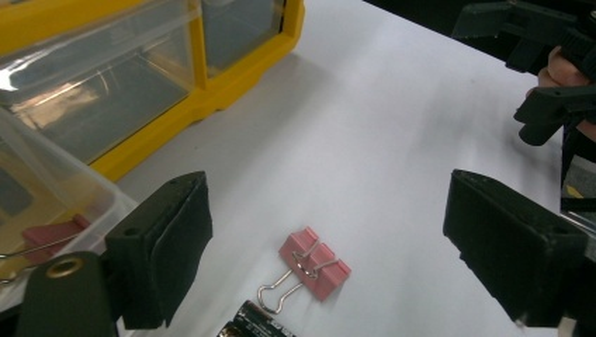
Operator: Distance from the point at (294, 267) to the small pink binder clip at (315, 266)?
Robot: 1.7 cm
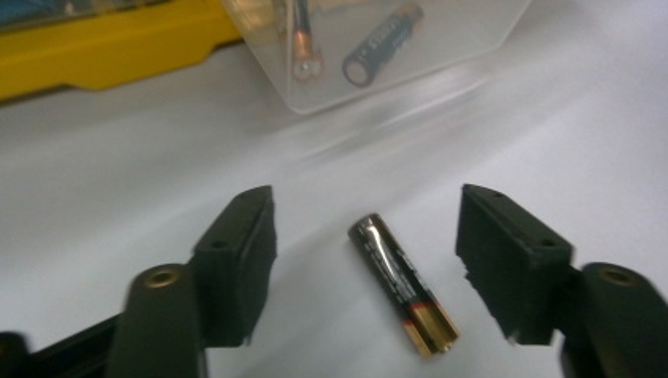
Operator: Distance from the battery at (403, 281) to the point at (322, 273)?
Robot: 2.9 cm
